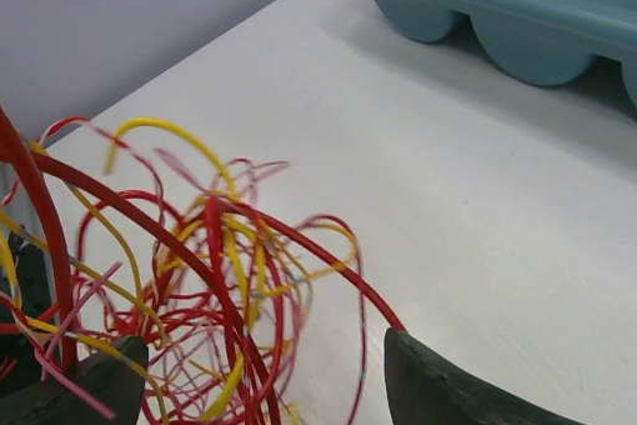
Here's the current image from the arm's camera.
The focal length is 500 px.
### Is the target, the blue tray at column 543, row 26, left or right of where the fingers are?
Right

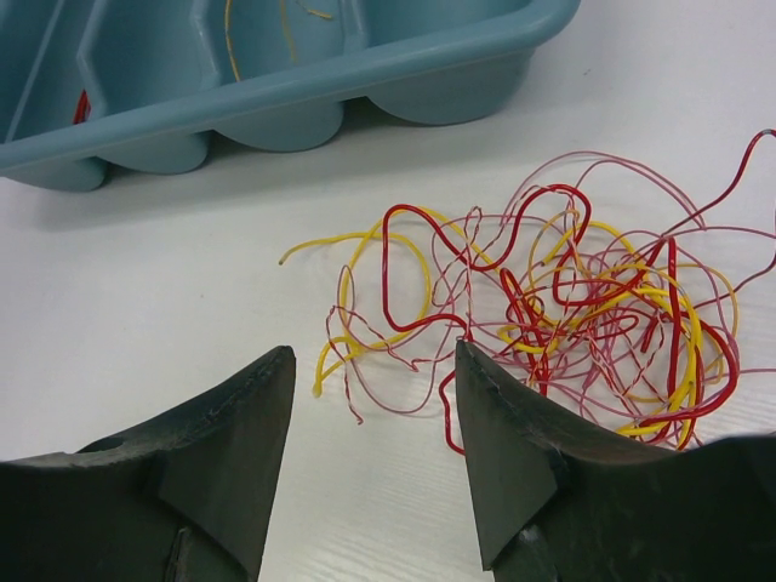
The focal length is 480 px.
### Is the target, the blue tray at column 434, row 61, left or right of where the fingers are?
Right

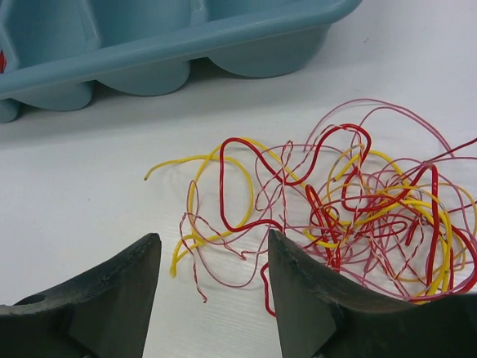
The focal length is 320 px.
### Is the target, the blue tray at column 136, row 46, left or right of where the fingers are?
Left

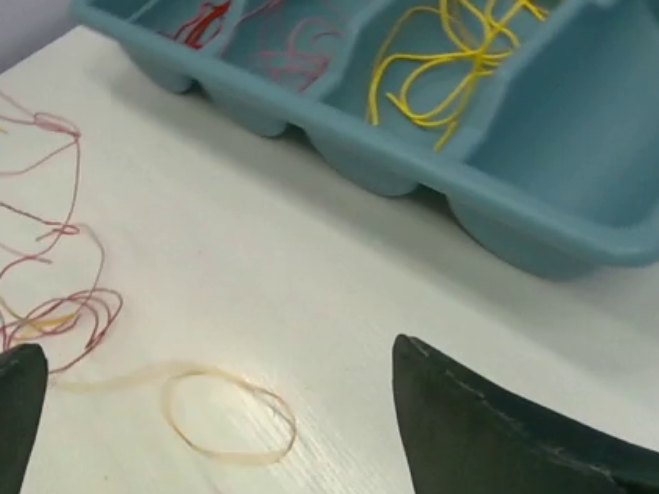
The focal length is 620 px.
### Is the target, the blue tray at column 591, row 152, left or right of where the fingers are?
Right

